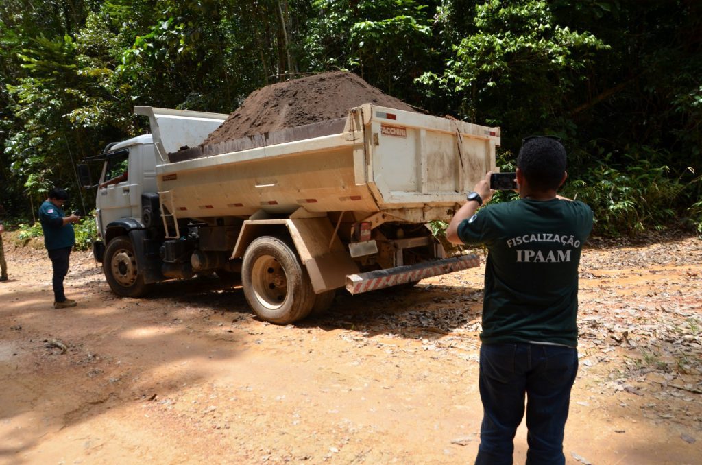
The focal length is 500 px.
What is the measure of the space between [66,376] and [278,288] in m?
2.40

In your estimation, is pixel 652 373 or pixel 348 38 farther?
pixel 348 38

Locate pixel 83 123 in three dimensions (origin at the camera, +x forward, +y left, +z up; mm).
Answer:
(14094, 7535, 3085)

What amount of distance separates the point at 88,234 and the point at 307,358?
12.7 metres

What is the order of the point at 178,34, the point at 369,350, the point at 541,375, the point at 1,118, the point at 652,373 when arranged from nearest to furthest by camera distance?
the point at 541,375 → the point at 652,373 → the point at 369,350 → the point at 178,34 → the point at 1,118

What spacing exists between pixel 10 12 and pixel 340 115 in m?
19.6

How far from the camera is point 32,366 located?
464cm

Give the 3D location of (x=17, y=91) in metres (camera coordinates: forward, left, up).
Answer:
(18.03, 12.04, 5.09)

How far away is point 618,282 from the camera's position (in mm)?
6820

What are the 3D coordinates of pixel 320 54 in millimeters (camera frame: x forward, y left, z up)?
(11922, 728, 4246)

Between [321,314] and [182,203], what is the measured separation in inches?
100

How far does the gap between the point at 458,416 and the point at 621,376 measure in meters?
1.39

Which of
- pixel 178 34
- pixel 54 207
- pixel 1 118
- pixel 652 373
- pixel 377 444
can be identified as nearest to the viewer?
pixel 377 444

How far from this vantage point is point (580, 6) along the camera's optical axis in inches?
396

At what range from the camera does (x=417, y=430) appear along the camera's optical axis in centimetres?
319

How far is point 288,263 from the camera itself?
18.2 feet

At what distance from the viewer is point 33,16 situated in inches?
709

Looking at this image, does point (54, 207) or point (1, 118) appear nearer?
point (54, 207)

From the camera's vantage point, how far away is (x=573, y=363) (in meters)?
2.05

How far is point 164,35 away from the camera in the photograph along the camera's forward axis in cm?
1159

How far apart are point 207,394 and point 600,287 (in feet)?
17.0

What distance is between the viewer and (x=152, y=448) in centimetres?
308

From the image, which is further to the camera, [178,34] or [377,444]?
[178,34]
